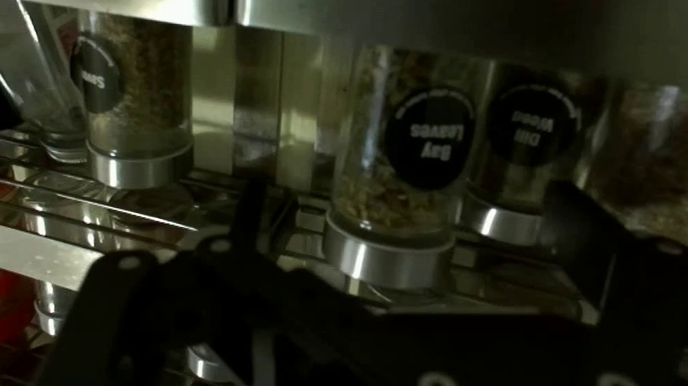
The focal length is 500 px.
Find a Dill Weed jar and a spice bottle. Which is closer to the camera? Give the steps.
Dill Weed jar: at (525, 132), depth ≈ 17.2 cm
Spice bottle: at (409, 159), depth ≈ 14.9 cm
Compare the depths: 14.9 < 17.2
Closer: spice bottle
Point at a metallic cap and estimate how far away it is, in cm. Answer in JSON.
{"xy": [391, 253], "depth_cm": 15.3}
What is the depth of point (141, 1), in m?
0.156
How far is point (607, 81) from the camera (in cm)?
16.7
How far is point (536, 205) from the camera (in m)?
0.184
